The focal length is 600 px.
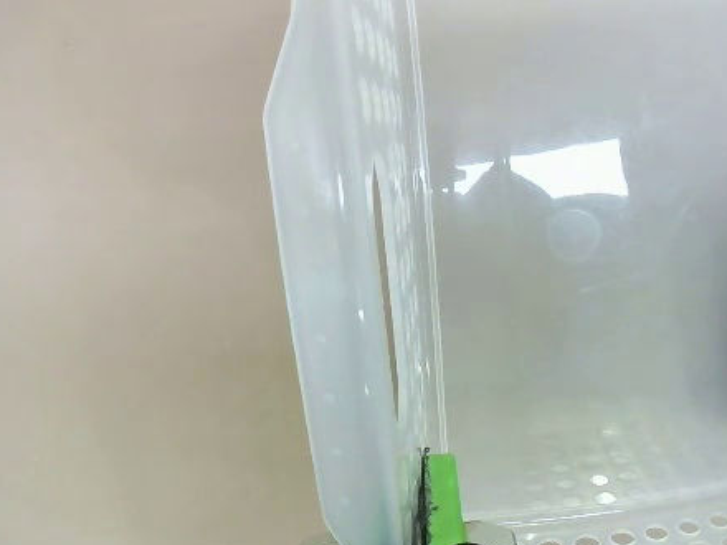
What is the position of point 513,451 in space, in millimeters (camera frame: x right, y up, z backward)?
(57, -68, -215)

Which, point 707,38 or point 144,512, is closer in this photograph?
point 707,38

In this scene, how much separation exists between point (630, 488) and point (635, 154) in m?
0.123

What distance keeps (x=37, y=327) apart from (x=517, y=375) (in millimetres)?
208

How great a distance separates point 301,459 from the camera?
229mm

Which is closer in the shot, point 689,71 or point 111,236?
point 689,71

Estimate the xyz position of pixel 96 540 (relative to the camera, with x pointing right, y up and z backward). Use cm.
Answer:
(-14.5, -14.1, -27.6)

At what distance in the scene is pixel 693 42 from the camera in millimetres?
151

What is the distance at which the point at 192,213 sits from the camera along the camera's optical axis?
0.693 ft

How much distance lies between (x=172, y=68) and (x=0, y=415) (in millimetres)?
202

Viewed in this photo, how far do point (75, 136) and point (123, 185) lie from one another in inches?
1.20

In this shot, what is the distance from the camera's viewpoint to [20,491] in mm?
281

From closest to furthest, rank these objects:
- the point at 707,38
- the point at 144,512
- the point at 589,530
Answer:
the point at 707,38 → the point at 589,530 → the point at 144,512

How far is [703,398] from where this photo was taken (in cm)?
20.2

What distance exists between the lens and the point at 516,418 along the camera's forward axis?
0.697 feet

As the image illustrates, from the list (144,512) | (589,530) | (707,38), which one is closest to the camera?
(707,38)

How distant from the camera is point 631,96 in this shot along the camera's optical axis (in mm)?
160

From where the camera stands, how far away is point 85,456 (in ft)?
0.850

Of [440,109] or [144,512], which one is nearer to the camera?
[440,109]

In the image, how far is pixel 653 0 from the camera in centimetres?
15.2

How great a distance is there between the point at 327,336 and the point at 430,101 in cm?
10.8

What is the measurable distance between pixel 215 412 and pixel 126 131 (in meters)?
0.116

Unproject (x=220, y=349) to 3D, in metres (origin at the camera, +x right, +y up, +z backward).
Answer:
(-0.055, -0.029, -0.224)
